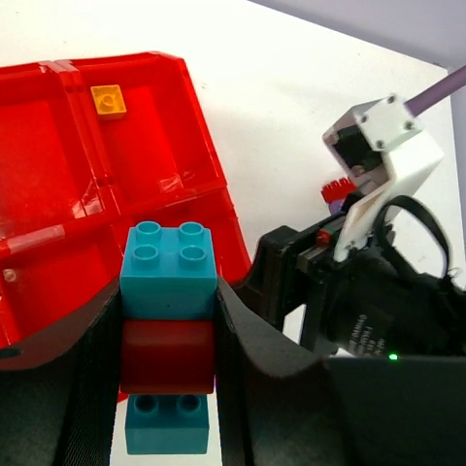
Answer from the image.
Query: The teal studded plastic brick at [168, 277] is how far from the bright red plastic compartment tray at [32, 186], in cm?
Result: Around 30.8 cm.
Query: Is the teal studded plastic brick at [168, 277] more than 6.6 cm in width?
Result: No
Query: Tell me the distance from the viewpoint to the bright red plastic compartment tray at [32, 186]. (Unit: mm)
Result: The camera is 385 mm from the bright red plastic compartment tray at [32, 186].
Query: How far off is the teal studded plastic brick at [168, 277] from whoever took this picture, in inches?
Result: That's 4.9 in.
